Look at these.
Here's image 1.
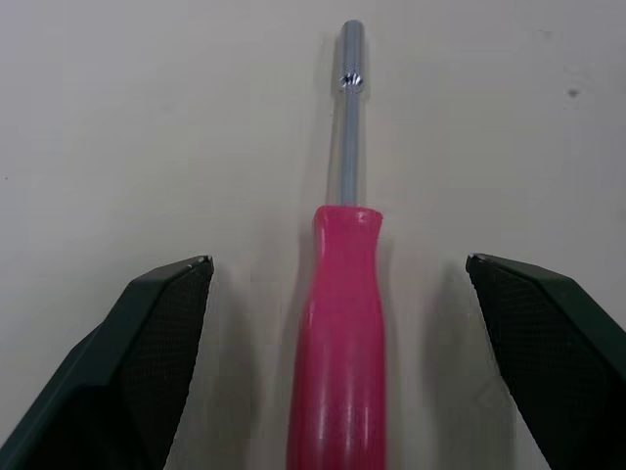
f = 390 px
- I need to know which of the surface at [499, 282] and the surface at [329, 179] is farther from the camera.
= surface at [329, 179]
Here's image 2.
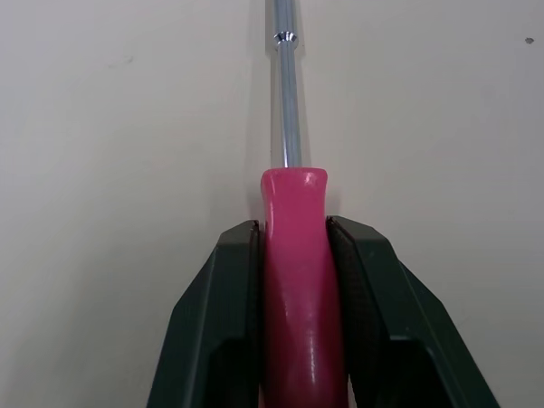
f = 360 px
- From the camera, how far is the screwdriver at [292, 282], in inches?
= 3.1
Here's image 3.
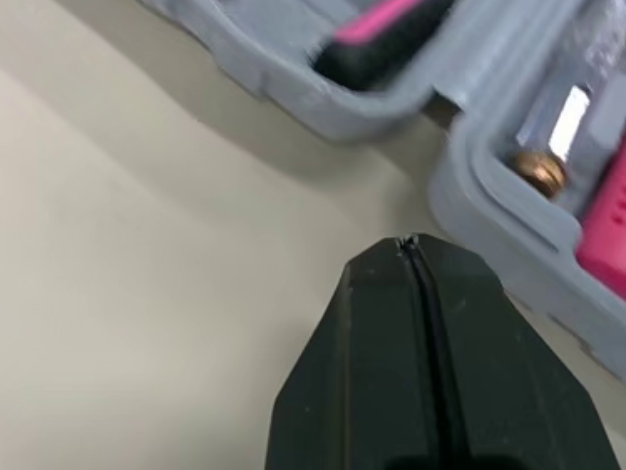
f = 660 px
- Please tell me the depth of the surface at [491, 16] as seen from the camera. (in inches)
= 5.5
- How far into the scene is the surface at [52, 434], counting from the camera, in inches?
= 4.3
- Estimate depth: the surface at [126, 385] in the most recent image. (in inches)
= 4.5
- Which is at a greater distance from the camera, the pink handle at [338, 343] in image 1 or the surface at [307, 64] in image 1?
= surface at [307, 64] in image 1
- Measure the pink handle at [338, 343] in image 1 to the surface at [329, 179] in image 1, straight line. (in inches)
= 2.2
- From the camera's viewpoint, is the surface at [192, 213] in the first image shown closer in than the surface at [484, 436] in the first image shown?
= no
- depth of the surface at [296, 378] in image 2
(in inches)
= 2.8
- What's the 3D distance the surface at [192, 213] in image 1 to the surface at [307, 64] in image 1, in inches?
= 3.0
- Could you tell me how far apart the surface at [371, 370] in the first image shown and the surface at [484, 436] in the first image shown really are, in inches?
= 1.3
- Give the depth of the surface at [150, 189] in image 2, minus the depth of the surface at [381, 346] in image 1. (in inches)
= 0.9
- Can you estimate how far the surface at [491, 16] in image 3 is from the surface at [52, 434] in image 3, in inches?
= 4.5
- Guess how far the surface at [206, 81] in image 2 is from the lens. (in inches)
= 5.2
